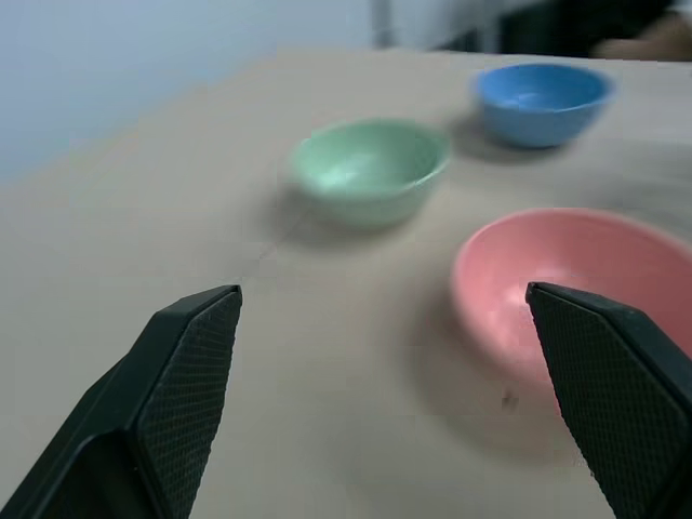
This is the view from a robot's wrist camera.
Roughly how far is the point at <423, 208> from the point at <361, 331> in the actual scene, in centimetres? Straight line: 14.6 centimeters.
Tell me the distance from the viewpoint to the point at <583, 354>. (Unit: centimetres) Estimated at 8.0 centimeters.
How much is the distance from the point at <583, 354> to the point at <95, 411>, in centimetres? ~8.2 centimeters
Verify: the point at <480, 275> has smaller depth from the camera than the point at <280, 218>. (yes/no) Yes
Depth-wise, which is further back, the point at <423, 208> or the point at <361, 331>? That would be the point at <423, 208>.
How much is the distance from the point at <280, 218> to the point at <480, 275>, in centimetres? Close to 19.8 centimeters.
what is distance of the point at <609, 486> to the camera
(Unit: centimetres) 7.2 centimeters.
